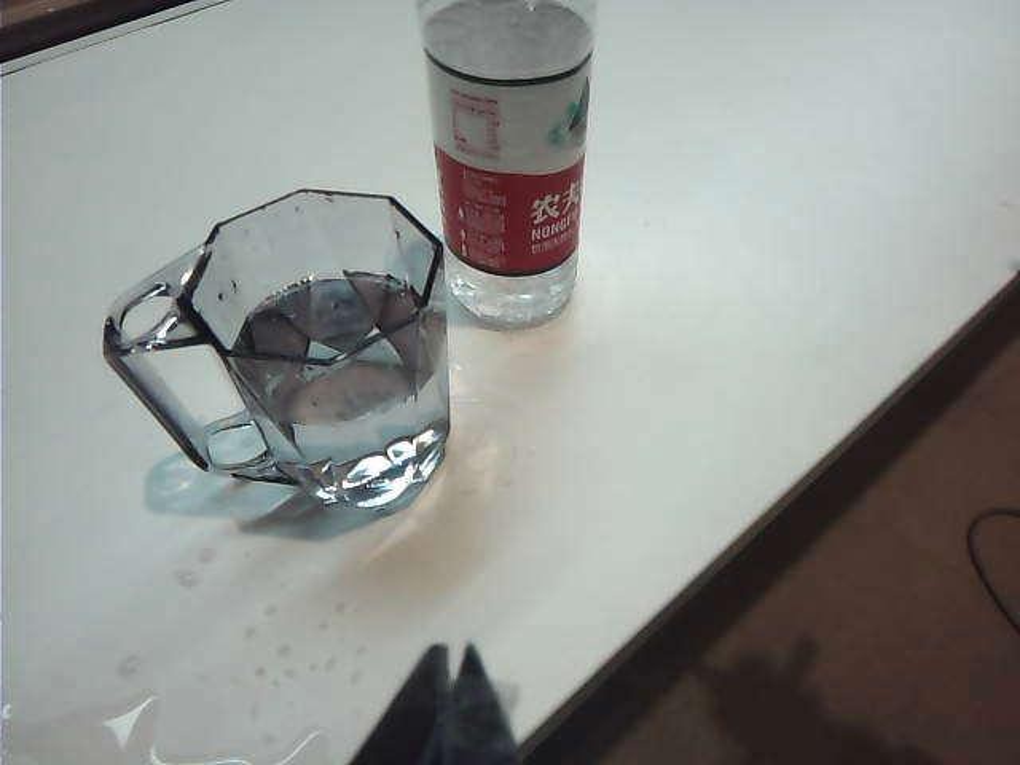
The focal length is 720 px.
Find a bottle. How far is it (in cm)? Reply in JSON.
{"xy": [507, 59], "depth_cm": 26.1}
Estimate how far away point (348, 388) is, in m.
0.231
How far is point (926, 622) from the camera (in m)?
1.037
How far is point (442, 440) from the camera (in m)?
0.295
